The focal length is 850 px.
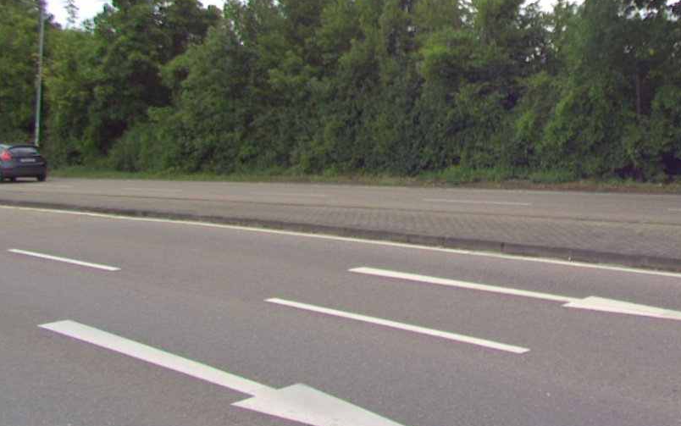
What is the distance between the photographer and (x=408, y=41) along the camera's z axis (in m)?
27.2

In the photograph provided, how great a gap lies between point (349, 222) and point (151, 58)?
2568cm

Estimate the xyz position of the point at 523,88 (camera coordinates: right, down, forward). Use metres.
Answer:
(5.34, -3.52, 24.19)

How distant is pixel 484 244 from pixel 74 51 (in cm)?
3338

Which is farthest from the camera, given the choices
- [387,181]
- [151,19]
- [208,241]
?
[151,19]

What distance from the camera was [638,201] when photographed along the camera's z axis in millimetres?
16917

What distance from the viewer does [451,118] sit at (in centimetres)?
2391

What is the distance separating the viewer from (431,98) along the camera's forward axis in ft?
80.2

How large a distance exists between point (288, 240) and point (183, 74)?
24.2 m

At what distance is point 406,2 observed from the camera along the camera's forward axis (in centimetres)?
2918

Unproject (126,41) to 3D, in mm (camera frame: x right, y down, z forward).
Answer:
(-8724, -7030, 36677)

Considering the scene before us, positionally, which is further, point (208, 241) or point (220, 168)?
point (220, 168)

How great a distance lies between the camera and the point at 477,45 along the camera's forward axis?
24.5 m

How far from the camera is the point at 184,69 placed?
3487 centimetres

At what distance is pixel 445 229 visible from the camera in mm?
11817

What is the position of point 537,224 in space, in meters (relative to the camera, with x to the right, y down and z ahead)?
(2.83, 0.18, 11.98)

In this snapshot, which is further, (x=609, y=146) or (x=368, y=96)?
(x=368, y=96)

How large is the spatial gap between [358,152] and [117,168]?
49.7 ft

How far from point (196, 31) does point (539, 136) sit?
2112cm

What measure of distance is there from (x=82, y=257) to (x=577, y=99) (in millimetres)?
13701

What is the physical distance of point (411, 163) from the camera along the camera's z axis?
2535 cm

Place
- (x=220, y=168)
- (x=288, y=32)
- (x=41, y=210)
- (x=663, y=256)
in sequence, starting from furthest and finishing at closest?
(x=220, y=168), (x=288, y=32), (x=41, y=210), (x=663, y=256)

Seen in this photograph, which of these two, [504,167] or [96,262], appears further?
[504,167]
